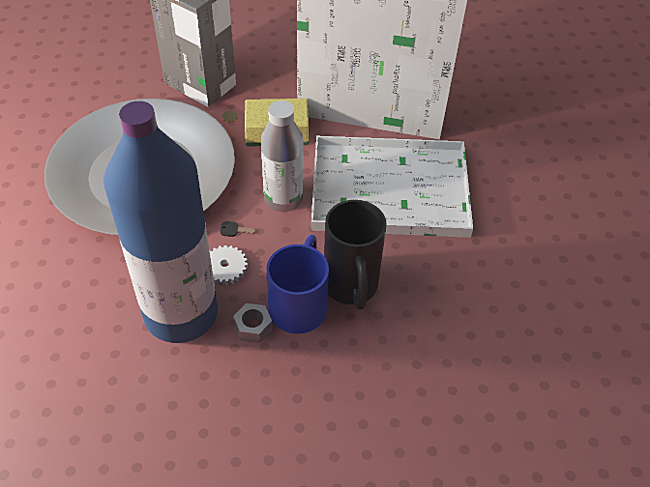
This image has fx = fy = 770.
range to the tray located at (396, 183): 1.030 metres
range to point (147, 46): 1.201 metres
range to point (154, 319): 0.840 metres
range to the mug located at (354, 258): 0.840 metres
